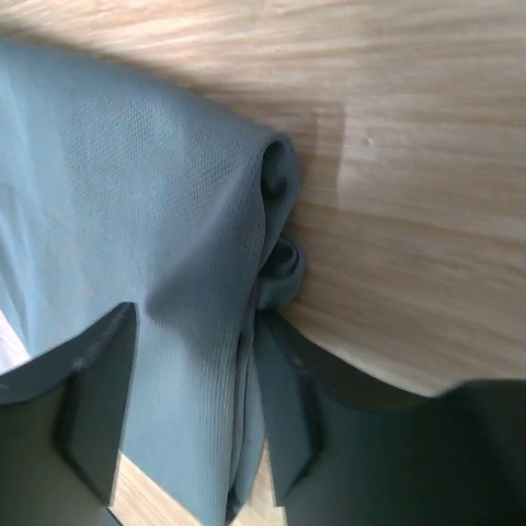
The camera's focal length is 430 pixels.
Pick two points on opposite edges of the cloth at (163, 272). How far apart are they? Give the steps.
Actual size ≈ 19.1 cm
Opposite edges: (78, 56), (249, 488)
Size in the image = sqrt((249 - 78)^2 + (488 - 56)^2) = 465 px
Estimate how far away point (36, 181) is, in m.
0.20
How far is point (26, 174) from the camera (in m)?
0.20
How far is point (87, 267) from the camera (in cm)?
20.1
